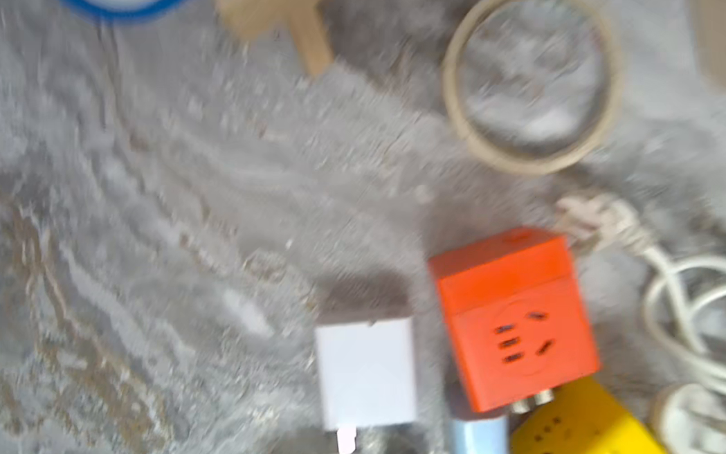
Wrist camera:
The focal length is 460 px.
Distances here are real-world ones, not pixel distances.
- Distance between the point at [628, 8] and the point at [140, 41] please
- 25.6 centimeters.
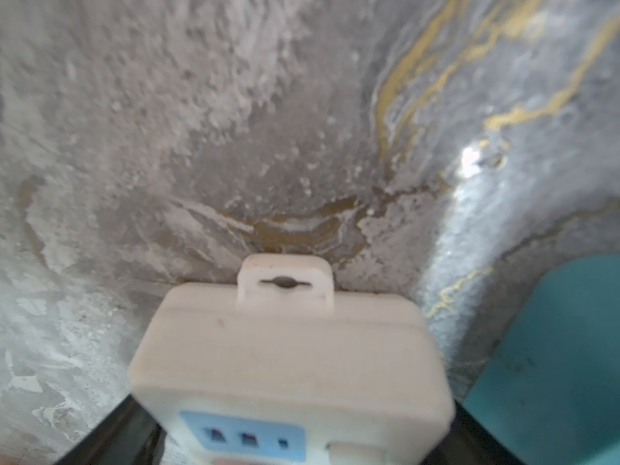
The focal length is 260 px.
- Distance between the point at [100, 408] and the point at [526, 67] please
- 26.1 centimeters.
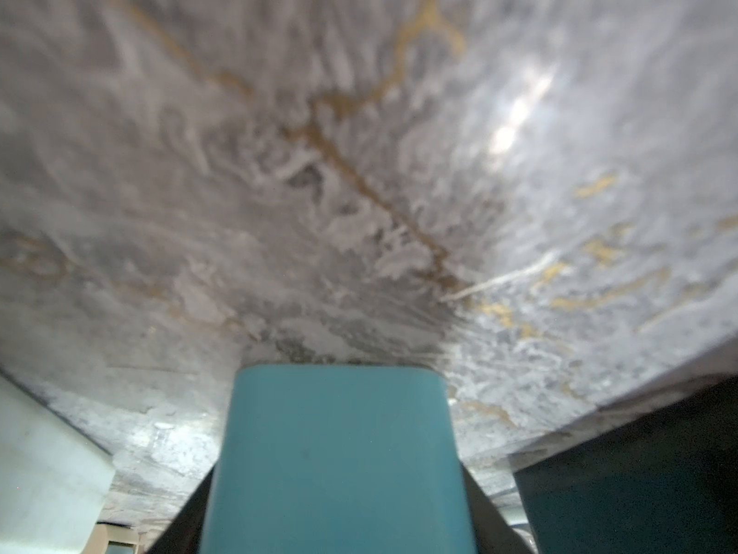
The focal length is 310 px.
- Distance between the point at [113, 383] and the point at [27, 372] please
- 1.9 centimeters.
